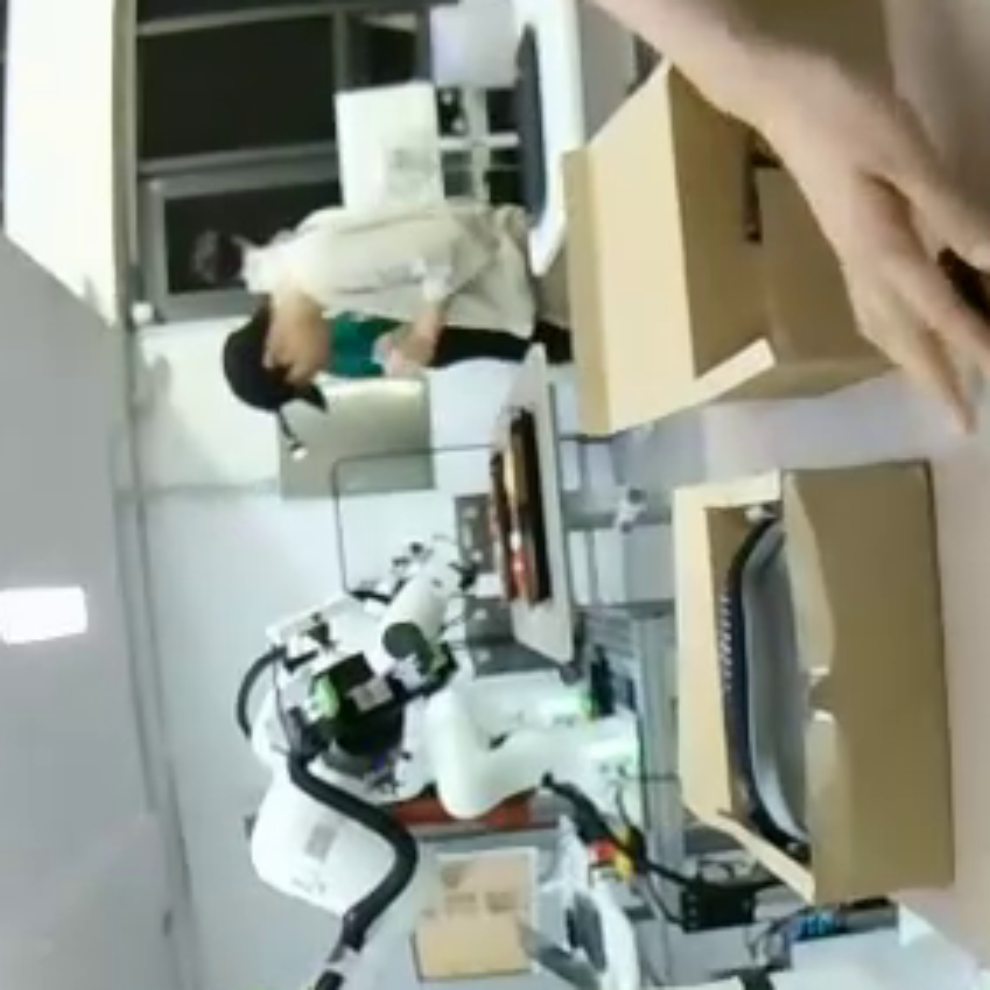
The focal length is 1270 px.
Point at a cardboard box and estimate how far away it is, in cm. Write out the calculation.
Position in the image: (862, 526)
Endpoints: (798, 473), (822, 899)
Size in the image = sqrt((822 - 798)**2 + (899 - 473)**2) = 427 px
True size ~ 23.3 cm
Depth = focal length * true size / size in the image = 1270 * 23.3 / 427 = 69.3 cm
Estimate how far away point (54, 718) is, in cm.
409.8
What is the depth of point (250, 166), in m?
5.083
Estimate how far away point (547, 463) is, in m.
2.364
